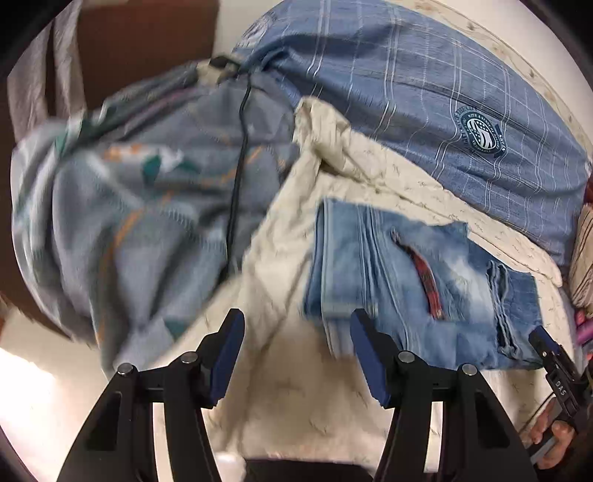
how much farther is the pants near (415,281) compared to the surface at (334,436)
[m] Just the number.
0.062

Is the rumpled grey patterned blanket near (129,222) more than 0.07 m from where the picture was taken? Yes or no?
Yes.

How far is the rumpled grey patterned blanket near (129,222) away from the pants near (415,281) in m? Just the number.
0.267

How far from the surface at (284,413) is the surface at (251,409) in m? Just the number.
0.029

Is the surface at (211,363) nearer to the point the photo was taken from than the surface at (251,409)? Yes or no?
Yes.

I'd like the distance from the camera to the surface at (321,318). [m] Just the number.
0.221

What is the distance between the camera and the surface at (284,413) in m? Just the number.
0.160

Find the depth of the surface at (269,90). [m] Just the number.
0.373

